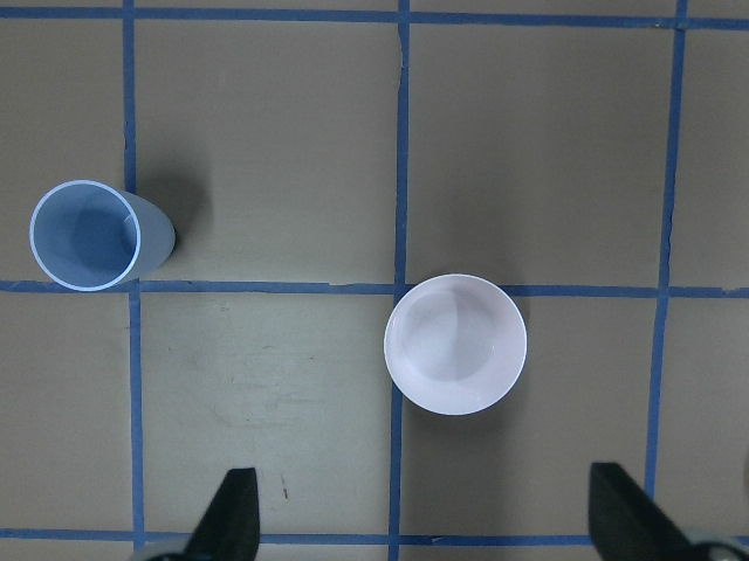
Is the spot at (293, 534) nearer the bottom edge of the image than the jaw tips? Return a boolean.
True
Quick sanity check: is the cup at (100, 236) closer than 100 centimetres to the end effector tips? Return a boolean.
True
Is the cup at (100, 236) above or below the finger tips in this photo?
Above
